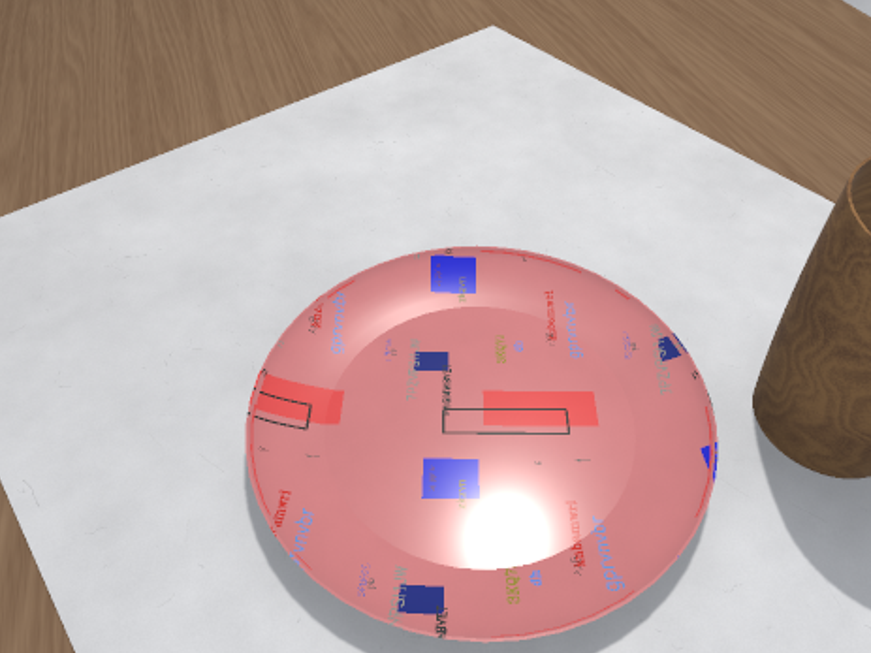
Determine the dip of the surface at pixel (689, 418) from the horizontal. 28°
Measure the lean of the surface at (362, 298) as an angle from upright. 64°
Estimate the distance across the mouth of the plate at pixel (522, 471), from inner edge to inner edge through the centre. 19 cm
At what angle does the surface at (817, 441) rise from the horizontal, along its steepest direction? 83°
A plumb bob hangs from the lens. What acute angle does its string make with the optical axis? 42°
